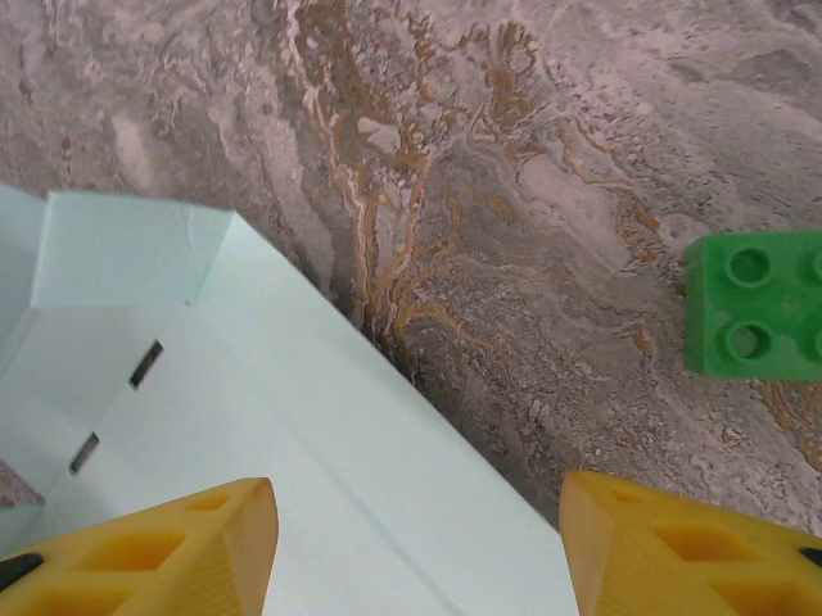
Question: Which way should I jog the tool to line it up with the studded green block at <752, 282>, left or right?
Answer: Should be right.

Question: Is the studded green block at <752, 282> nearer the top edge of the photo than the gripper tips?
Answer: Yes.

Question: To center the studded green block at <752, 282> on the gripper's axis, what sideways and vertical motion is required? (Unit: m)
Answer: It's 0.071 m right and 0.032 m up.

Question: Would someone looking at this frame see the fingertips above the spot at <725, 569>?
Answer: Yes.

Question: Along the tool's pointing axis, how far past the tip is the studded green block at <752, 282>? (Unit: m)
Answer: About 0.028 m along the axis.

